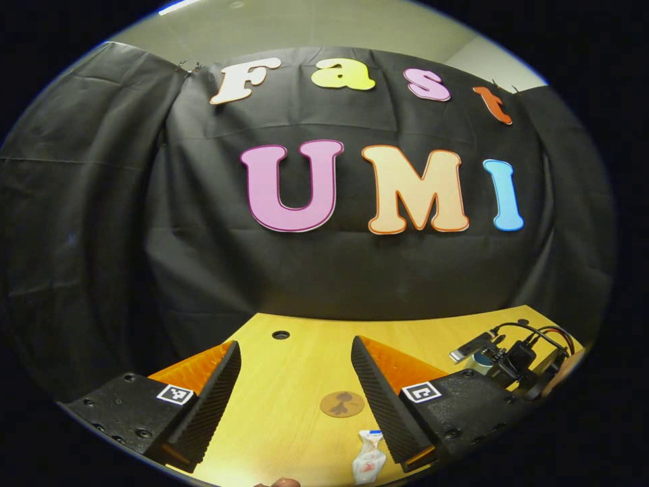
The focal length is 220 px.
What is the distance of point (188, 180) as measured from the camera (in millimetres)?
639

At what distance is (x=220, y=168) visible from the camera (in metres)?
0.634

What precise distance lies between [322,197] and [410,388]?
60.2 cm

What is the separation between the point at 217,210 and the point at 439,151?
775mm

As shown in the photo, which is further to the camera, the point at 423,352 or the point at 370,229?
the point at 370,229

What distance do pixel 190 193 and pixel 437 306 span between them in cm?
97.8

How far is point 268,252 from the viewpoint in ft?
2.182

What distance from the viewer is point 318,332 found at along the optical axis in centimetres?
55.4

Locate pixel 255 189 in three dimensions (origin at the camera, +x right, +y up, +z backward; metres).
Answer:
(-0.213, 0.193, -0.633)

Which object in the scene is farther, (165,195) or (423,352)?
(165,195)

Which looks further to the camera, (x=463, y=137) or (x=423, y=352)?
(x=463, y=137)

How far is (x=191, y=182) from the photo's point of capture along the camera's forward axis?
2.107ft

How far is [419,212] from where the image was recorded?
61.5 cm

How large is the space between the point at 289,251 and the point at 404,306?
1.414 feet

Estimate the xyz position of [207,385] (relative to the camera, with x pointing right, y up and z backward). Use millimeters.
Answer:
(-52, -76, -69)

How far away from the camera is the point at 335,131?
60.6cm

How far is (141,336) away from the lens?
20.34 inches

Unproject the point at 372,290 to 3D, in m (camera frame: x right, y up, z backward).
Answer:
(0.155, -0.168, -0.665)

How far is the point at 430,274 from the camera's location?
639mm

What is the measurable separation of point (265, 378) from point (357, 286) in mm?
420

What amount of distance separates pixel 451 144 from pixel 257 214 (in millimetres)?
715
